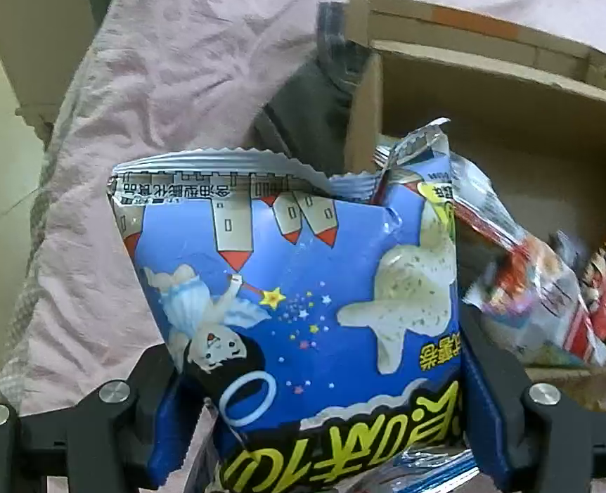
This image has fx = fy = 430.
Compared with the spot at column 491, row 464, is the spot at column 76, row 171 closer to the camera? Nope
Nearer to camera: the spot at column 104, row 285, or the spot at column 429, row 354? The spot at column 429, row 354
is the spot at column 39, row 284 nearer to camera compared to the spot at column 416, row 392 Nope
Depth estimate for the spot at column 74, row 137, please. Approximately 32.0 cm
